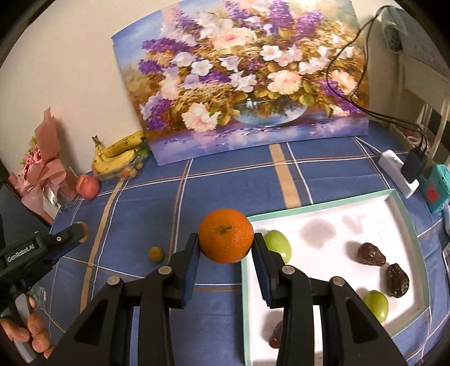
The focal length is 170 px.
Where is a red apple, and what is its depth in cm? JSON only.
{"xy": [88, 184], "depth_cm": 41.5}
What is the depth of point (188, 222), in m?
0.303
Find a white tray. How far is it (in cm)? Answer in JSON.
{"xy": [325, 234], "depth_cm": 22.5}
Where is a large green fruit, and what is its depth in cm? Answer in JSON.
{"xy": [277, 243], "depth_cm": 20.6}
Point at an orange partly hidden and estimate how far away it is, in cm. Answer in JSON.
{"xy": [225, 231], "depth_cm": 10.5}
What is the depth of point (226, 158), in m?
0.392
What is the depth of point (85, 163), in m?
0.525
